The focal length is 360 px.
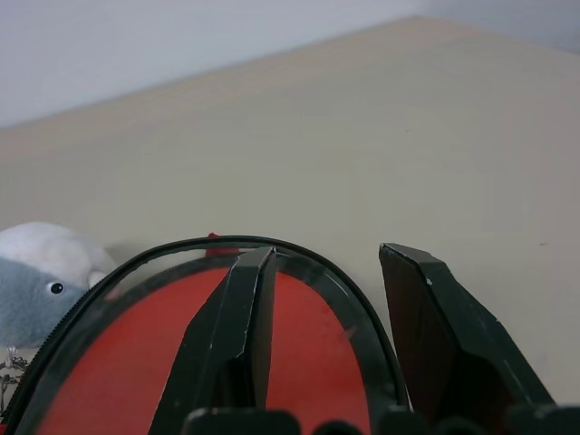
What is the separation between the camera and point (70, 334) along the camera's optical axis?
16.8 cm

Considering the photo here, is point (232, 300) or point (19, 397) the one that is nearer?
point (232, 300)

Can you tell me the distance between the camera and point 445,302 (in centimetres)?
6.8

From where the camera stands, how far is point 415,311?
0.077 metres

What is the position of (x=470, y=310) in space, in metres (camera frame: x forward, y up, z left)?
(0.066, -0.017, -0.035)

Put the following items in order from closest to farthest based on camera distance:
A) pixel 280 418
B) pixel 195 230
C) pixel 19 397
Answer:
pixel 280 418
pixel 19 397
pixel 195 230

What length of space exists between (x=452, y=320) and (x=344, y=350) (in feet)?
0.321

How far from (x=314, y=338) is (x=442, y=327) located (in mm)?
105

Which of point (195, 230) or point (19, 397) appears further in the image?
point (195, 230)

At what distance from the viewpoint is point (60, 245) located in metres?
0.202

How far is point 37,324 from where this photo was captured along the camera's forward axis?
189 millimetres

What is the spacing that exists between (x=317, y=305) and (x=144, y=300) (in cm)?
9.0

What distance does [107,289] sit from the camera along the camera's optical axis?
18.5 centimetres

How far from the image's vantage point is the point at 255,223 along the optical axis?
0.870ft

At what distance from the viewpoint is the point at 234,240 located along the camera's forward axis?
0.214 metres

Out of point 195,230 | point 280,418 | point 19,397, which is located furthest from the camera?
point 195,230

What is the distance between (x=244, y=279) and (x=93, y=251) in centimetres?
17.8

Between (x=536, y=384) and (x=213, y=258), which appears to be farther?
(x=213, y=258)

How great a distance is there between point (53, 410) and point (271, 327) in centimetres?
13.0

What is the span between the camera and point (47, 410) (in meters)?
0.152

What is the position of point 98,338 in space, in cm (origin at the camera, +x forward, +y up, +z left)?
(17.2, -5.8, 9.0)

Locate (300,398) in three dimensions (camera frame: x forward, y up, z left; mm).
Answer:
(142, -72, -6)
